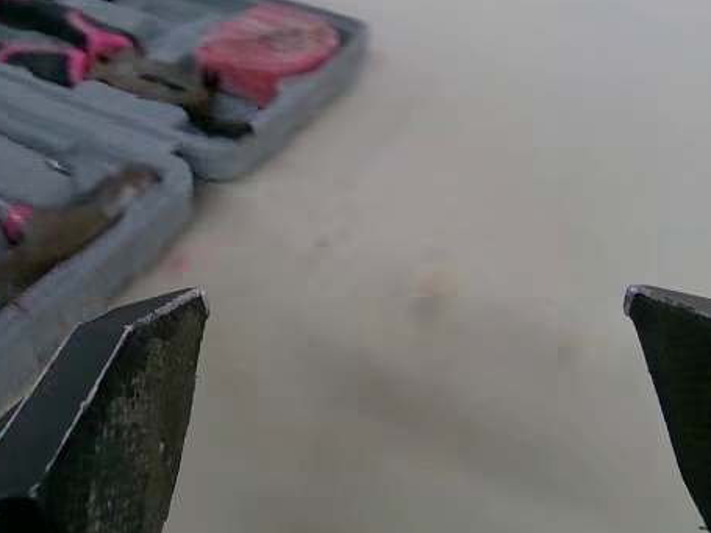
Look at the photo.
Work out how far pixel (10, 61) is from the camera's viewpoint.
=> about 25.9cm
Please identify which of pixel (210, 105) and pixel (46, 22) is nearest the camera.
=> pixel (210, 105)
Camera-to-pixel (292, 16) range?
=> about 28.6cm
